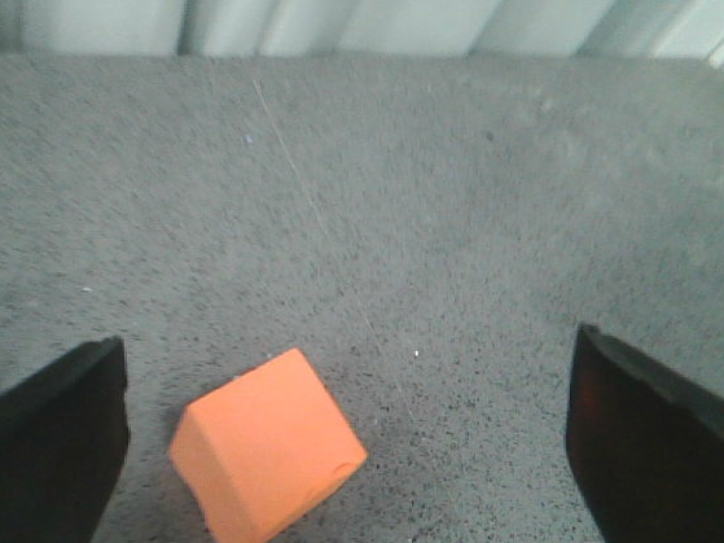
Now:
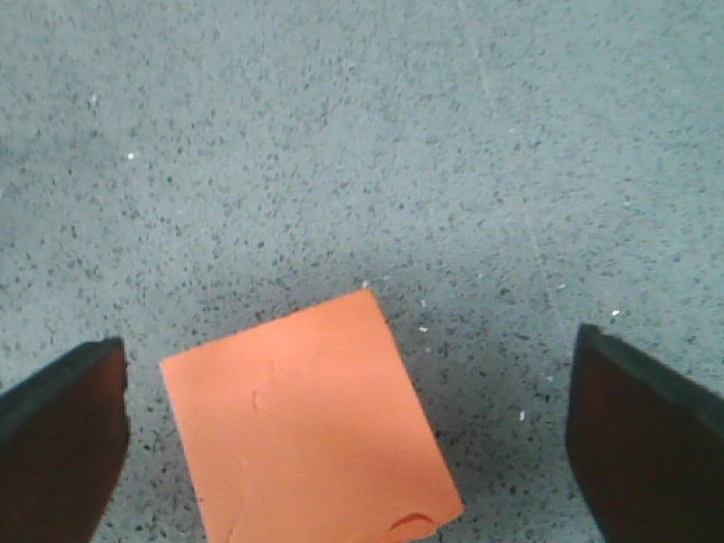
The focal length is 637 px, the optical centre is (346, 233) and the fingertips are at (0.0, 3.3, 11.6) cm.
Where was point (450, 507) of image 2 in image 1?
[360, 455]
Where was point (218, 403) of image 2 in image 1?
[228, 421]
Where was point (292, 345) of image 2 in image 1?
[259, 385]
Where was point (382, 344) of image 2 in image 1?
[311, 375]
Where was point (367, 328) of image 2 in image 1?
[300, 368]
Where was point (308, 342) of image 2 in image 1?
[268, 382]
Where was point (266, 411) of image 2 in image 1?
[253, 424]
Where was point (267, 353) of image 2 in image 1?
[247, 391]
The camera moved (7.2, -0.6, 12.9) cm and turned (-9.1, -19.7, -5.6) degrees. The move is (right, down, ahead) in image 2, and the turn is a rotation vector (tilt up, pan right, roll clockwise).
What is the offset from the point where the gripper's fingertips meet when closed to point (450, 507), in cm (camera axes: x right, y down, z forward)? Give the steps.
Same point in image 1: (360, 455)
Lens distortion: small
Corrected for the turn = (360, 455) rotated by (9.1, 19.7, 5.6) degrees = (566, 367)
Disparity in y = 367 - 507 = -140 px
Pixels from centre = 367 - 233 = 134 px
Depth = (focal length · move down - pixels from centre · move ahead) / disparity = (637 · (-0.6) - 134 · 12.9) / (-140) = (-382.2 - 1728.6) / (-140) = -2110.8 / (-140) = 15.1 cm
Right of the camera = (x - centre x) · depth / focal length = (450 - 346) · 15.1 / 637 = 2.5 cm
Down from the camera = (y - centre y) · depth / focal length = (507 - 233) · 15.1 / 637 = 6.5 cm
From the fingertips = (right, down, depth) - fingertips = (2.5, 6.5, 15.1) - (0.0, 3.3, 11.6) = (2.5, 3.2, 3.5) cm
Is that point where the fingertips would close? no
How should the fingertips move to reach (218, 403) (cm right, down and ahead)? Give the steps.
Same point in image 1: (228, 421)
Lens distortion: small
Corrected for the turn = (228, 421) rotated by (9.1, 19.7, 5.6) degrees = (437, 312)
Disparity in x = 437 - 218 = 219 px
Pixels from centre = 437 - 346 = 91 px
Depth = (focal length · move right - pixels from centre · move ahead) / disparity = (637 · 7.2 - 91 · 12.9) / 219 = (4586.4 - 1173.9) / 219 = 3412.5 / 219 = 15.6 cm
Right of the camera = (x - centre x) · depth / focal length = (218 - 346) · 15.6 / 637 = -3.1 cm
Down from the camera = (y - centre y) · depth / focal length = (403 - 233) · 15.6 / 637 = 4.2 cm
From the fingertips = (right, down, depth) - fingertips = (-3.1, 4.2, 15.6) - (0.0, 3.3, 11.6) = (-3.1, 0.9, 4.0) cm
Is that point where the fingertips would close? no
